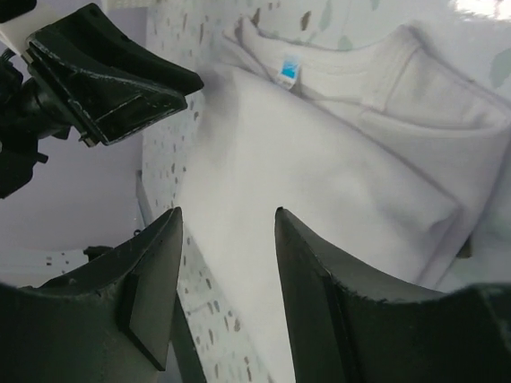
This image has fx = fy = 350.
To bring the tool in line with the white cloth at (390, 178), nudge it right.
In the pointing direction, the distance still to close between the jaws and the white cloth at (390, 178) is 2.4 cm.
